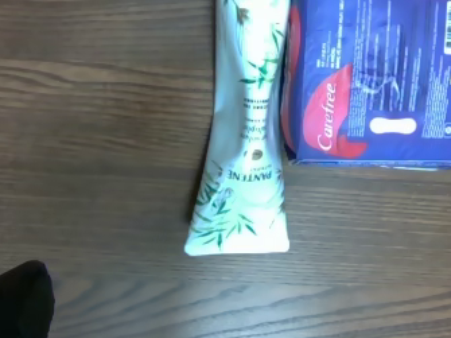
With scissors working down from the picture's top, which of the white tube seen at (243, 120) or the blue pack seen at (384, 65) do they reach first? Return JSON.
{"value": "the blue pack"}
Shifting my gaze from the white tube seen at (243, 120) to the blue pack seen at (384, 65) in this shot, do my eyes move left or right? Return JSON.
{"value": "right"}
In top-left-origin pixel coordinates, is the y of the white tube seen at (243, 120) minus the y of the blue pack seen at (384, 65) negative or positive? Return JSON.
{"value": "positive"}
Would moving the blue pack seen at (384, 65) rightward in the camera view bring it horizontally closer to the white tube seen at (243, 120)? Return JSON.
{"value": "no"}
